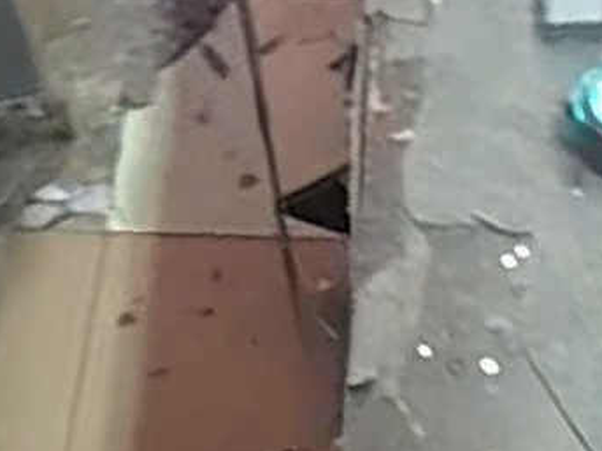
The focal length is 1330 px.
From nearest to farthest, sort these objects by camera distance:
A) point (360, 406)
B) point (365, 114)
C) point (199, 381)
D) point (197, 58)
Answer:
point (360, 406) < point (365, 114) < point (199, 381) < point (197, 58)

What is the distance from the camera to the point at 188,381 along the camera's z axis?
1719mm

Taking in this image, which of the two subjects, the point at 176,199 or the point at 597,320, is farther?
the point at 176,199

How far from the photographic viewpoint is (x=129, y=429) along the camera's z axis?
1698 mm

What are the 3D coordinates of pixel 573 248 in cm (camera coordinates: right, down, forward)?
(15.5, 1.3, 75.1)

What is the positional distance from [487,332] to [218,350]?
3.355 feet

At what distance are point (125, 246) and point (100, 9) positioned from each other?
359 millimetres

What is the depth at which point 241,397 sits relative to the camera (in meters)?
1.697

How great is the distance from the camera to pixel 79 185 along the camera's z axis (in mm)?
1833

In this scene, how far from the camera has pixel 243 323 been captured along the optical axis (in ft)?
5.704

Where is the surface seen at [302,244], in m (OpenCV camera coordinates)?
(0.003, 0.025, 1.729)

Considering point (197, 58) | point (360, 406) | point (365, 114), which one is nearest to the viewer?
point (360, 406)

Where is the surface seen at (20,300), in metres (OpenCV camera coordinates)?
(-0.361, 0.098, 1.782)

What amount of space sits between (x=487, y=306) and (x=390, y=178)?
0.100 metres

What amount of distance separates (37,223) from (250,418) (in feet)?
1.307

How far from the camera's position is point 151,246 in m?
1.804

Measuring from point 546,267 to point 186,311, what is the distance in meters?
1.059

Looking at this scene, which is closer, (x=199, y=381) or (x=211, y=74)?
(x=199, y=381)

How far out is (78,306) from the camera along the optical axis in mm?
1769

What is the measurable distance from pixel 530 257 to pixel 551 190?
0.046 meters

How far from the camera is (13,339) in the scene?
5.736 ft

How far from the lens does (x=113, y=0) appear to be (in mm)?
1938

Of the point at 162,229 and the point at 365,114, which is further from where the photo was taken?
the point at 162,229
